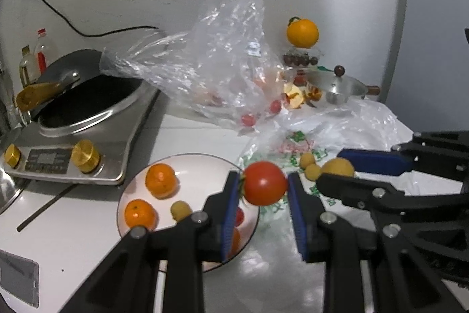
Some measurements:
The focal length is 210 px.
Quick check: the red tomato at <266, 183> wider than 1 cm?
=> Yes
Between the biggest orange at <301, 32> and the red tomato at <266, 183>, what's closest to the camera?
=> The red tomato
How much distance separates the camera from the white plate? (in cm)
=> 28.2 cm
